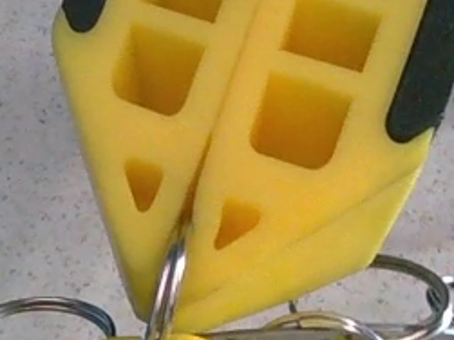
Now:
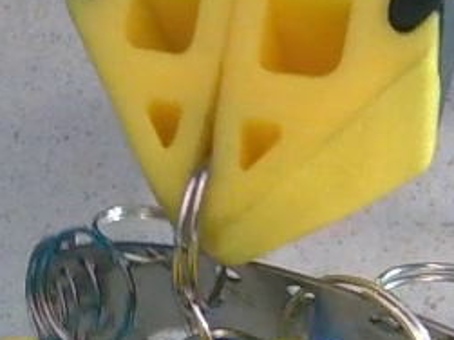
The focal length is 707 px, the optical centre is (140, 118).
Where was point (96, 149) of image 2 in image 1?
[7, 121]
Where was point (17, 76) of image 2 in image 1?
out of view
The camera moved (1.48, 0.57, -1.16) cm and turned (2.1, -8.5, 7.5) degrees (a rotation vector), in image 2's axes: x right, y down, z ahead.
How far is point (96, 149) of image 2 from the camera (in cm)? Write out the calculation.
Match in image 1: (7, 121)
Lens distortion: small
Without the rotation = (7, 121) rotated by (-2.1, 8.5, -7.5) degrees = (116, 157)
Shift in x = 116 - 96 = 20 px
Pixels from centre = 116 - 140 = -24 px
Depth = (focal length * move right - pixels from centre * move ahead) / shift = (707 * 1.48 - (-24) * (-1.16)) / 20 = (1046.36 - 27.84) / 20 = 1018.52 / 20 = 50.9 cm
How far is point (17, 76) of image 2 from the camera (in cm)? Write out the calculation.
Match in image 1: out of view, so can't triangulate
Estimated depth: about 58.3 cm
